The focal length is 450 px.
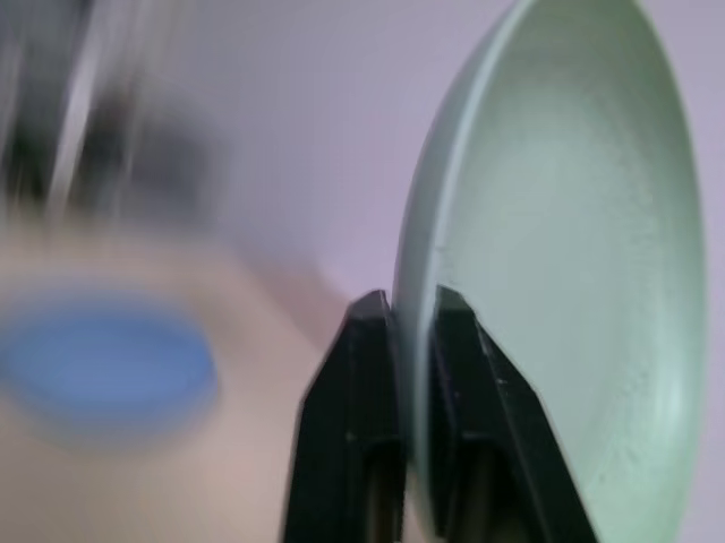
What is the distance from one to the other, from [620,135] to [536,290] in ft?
0.228

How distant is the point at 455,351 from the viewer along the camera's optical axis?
0.069 m

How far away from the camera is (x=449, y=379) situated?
6.5 centimetres

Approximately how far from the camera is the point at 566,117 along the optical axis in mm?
139

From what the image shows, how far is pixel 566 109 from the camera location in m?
0.138

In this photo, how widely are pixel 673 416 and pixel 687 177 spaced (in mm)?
98

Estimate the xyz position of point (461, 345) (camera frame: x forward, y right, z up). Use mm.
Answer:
(70, 16, -12)

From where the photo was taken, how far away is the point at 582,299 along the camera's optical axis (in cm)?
15.9

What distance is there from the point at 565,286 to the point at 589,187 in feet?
0.117

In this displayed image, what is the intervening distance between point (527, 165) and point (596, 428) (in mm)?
108

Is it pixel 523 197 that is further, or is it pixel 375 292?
pixel 523 197

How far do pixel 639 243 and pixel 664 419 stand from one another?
7.4 cm

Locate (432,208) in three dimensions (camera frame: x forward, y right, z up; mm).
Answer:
(73, 12, 10)

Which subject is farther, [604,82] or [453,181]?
[604,82]

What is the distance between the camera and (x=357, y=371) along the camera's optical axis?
2.57 inches

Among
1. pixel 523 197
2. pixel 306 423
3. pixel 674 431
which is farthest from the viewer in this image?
pixel 674 431

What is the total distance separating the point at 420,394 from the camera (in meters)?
0.070

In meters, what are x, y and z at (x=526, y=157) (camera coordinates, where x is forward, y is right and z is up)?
(0.129, 0.049, 0.033)

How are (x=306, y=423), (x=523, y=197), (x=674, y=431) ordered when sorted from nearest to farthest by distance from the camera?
(x=306, y=423)
(x=523, y=197)
(x=674, y=431)

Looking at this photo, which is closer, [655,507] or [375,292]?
[375,292]

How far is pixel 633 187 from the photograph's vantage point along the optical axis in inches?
6.61

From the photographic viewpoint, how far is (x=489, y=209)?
0.120 m

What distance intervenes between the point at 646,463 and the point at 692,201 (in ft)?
0.348
